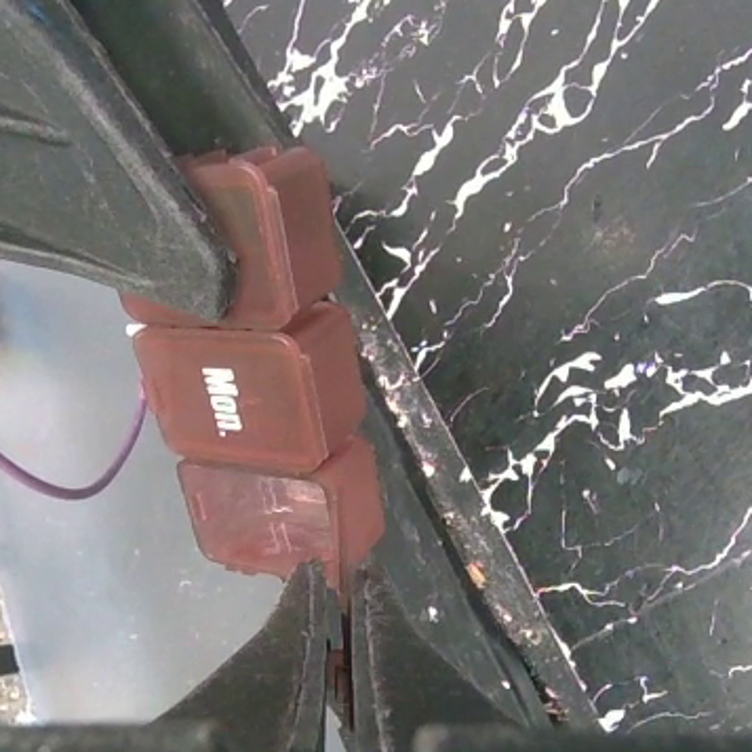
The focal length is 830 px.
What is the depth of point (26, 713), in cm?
76.4
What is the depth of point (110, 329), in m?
0.643
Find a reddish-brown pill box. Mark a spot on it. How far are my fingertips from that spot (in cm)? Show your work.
Where the fingertips would meet: pixel (344, 579), depth ≈ 14.9 cm
Reddish-brown pill box: pixel (251, 399), depth ≈ 15.2 cm
Forward = object depth - fingertip depth = 15.2 - 14.9 = 0.3 cm
Right of the fingertips ≈ -1.7 cm
Down from the fingertips ≈ -3.3 cm
Total distance = √(forward² + right² + down²) = √(0.3² + (-1.7)² + (-3.3)²) = 3.7 cm
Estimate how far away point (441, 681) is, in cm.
9.1
